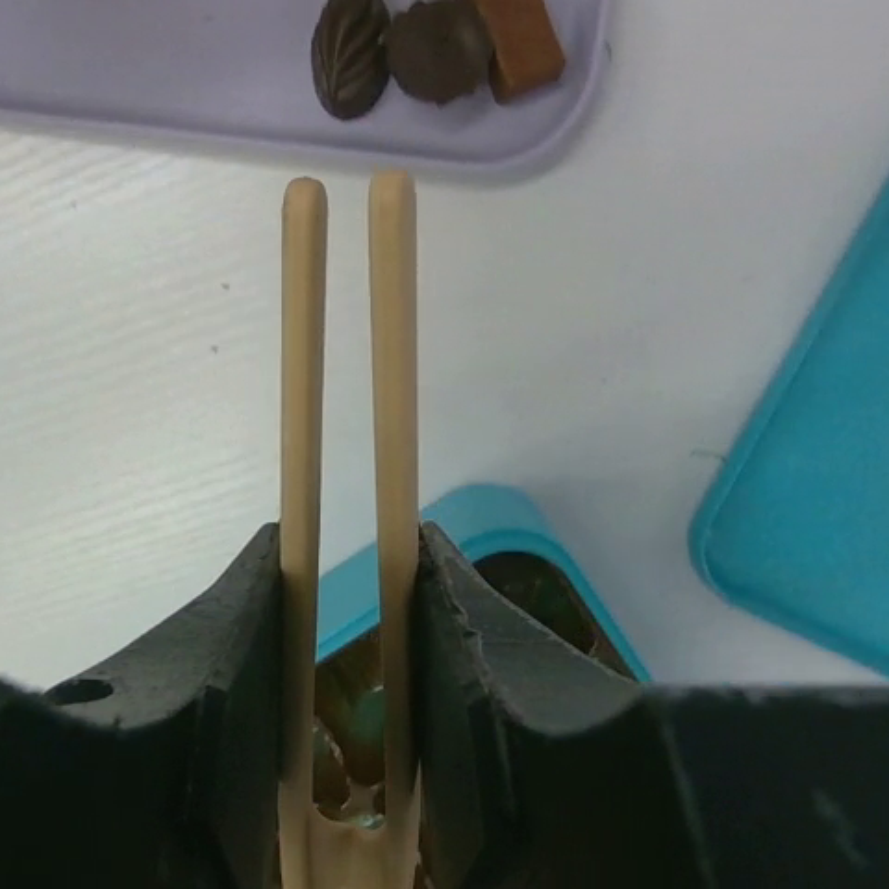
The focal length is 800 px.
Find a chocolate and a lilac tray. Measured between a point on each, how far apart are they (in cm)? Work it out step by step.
Chocolate: at (332, 45), depth ~ 22.7 cm
Lilac tray: at (125, 69), depth ~ 24.2 cm
Gap across the image ~ 6.4 cm
Depth gap = 24.2 - 22.7 = 1.5 cm
Total distance = sqrt(gap across the image**2 + depth gap**2) = sqrt(6.4**2 + 1.5**2) = 6.6 cm
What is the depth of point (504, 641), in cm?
8.9
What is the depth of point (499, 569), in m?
0.225
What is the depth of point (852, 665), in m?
0.280
